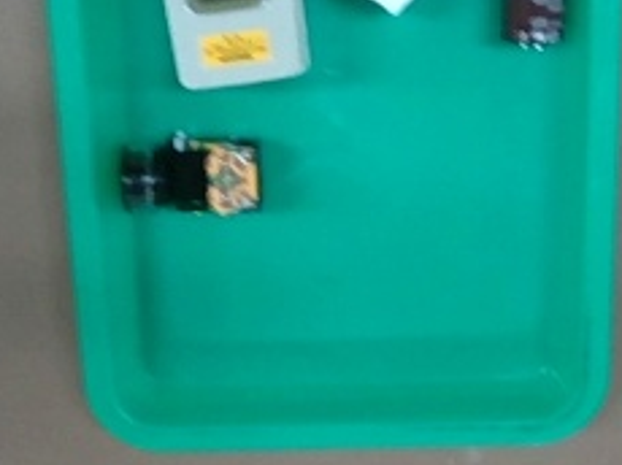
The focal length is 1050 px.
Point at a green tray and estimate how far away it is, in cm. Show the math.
Location: (415, 296)
Edges: (59, 105), (619, 96)
Size in pixels = √((619 - 59)² + (105 - 96)²) = 560 px
Actual size ≈ 26.1 cm
Distance = focal length × actual size / size in pixels = 1050 × 26.1 / 560 = 48.9 cm
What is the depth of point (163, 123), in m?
0.523
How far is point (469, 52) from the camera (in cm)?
51.1
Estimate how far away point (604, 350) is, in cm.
51.9
